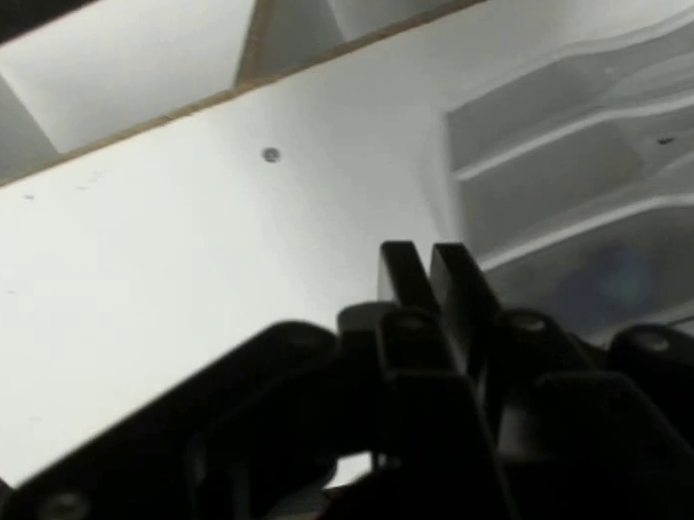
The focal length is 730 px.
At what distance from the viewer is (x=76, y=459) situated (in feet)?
0.293

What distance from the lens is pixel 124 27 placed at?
2.005ft

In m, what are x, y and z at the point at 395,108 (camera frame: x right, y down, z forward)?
(0.021, -0.069, 0.333)

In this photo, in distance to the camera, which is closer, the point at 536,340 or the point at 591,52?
the point at 536,340

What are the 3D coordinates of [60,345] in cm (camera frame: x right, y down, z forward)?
(-17.5, 5.2, 43.4)

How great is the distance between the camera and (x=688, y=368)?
0.117 metres

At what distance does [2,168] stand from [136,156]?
322mm

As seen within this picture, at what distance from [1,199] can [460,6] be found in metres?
0.245

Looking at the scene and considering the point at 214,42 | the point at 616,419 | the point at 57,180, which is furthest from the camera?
the point at 214,42

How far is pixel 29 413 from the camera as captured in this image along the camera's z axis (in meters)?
0.476

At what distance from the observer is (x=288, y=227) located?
37.6 centimetres

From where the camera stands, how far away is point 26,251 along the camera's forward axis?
386 millimetres

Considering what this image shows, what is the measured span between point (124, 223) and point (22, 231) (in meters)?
0.057

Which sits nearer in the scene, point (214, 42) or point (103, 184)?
point (103, 184)

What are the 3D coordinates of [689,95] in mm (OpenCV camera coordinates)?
(112, -54, 249)

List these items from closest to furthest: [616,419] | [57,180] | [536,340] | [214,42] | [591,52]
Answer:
[616,419], [536,340], [591,52], [57,180], [214,42]

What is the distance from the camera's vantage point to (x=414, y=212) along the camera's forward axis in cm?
36.8

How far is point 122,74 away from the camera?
64.1 centimetres

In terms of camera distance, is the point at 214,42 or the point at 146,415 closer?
the point at 146,415

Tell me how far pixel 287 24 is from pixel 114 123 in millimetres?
289

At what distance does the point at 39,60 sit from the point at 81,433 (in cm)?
34.4

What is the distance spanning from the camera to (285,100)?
0.330m

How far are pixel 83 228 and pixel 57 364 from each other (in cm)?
11.5
